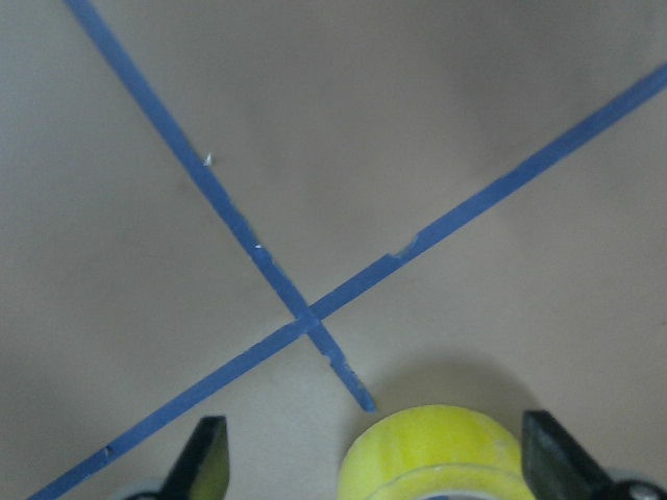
The distance between the camera and the surface at x=361, y=455 comes out to 10.1 inches.
The surface at x=228, y=214 and the surface at x=196, y=404 sit about 4.3 inches from each other.
Along the camera's viewing axis, the surface at x=228, y=214 is 9.6 inches out.
